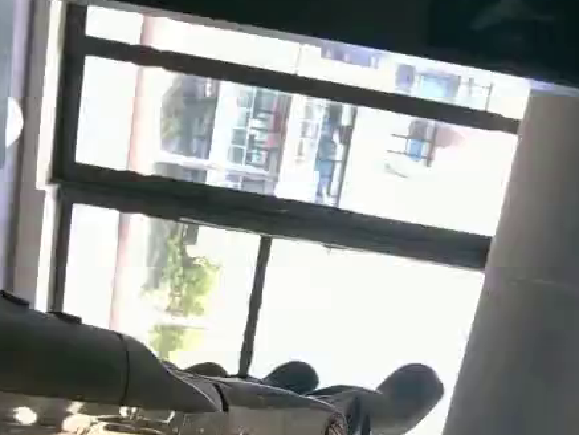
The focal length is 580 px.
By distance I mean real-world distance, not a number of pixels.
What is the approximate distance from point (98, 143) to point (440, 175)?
63.81 inches

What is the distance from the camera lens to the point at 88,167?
8.741ft

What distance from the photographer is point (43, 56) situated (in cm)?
224.4

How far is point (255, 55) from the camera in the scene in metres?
2.622

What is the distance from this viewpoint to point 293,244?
277.9 centimetres

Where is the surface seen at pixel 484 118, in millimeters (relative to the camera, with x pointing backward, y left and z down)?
(-2671, -911, -462)

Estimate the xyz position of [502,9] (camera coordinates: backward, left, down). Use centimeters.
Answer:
(-32.1, -12.0, -11.7)

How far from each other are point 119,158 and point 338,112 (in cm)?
105.0

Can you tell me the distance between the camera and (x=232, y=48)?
8.576ft

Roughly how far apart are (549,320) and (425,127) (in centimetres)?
107.8

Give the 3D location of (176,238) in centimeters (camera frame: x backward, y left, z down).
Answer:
(-278.3, 54.3, 10.0)

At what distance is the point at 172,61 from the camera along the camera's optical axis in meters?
2.612

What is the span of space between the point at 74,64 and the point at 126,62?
0.729 feet

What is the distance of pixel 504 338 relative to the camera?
2691 millimetres

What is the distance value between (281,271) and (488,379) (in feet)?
3.707

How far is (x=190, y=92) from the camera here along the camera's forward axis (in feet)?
8.740

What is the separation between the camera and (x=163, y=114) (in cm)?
268.2

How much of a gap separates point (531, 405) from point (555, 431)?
0.196m
